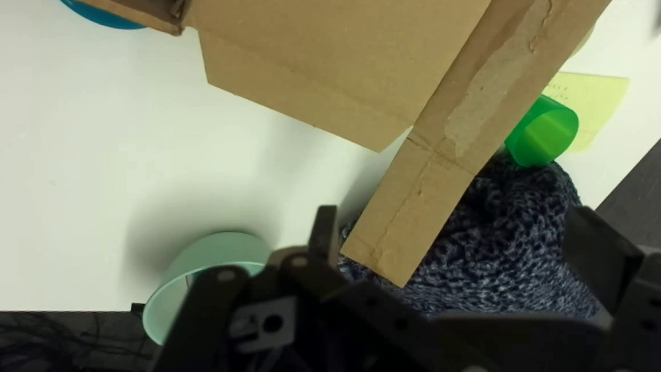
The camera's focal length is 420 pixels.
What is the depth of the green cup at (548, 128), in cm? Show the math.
Actual span: about 7.8 cm
Opposite edges: (519, 166), (566, 106)
Apparent span = sqrt((566 - 519)^2 + (166 - 106)^2) = 76 px
Distance from the camera = focal length * actual span / apparent span = 420 * 7.8 / 76 = 43.1 cm
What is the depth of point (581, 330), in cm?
9.2
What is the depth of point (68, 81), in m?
0.349
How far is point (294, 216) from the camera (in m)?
0.514
